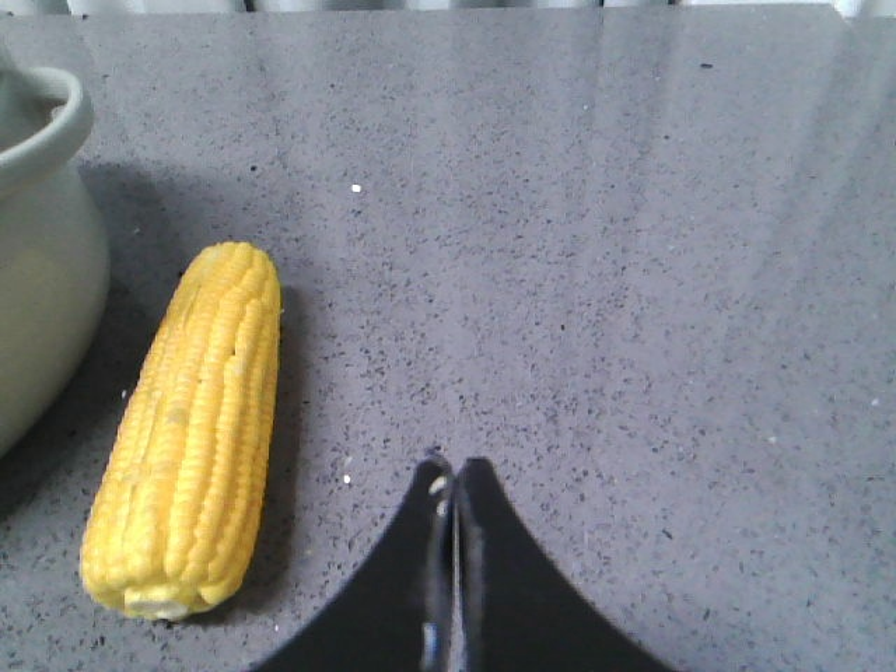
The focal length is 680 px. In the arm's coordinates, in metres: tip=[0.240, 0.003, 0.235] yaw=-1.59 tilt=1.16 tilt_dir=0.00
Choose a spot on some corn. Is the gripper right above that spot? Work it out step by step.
Corn: pixel (175, 514)
Going straight down, the gripper lands: below the image
Offset right in the image ~ -0.087 m
Offset up in the image ~ 0.047 m
Image right, in the arm's axes = (cos(yaw), sin(yaw)) = (cos(-1.59), sin(-1.59)) = (-0.019, -1.000)
Image up, in the arm's axes = (-sin(yaw), cos(yaw)) = (1.000, -0.019)
Move = offset right * image right + offset up * image up = -0.087 * (-0.019, -1.000) + 0.047 * (1.000, -0.019) = (0.049, 0.086) m
Goal = tip + move = (0.240, 0.003) + (0.049, 0.086) = (0.289, 0.089) m
Length of the move = sqrt(0.049**2 + 0.086**2) = 0.099 m
Lined up (within 0.02 m)? 0.099 >= 0.02, so no
